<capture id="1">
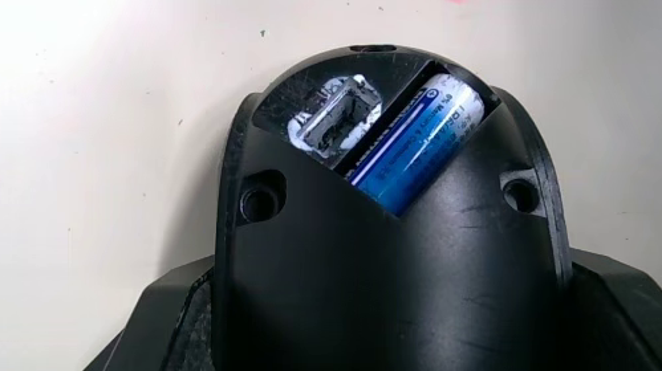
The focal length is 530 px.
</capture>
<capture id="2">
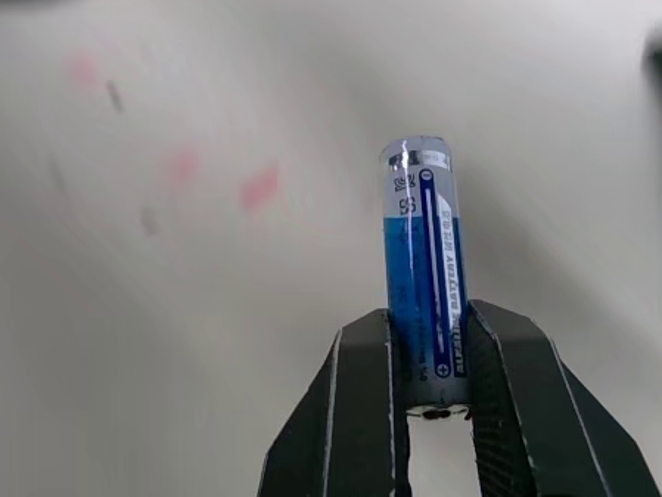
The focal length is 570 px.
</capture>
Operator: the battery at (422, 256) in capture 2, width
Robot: 13 mm
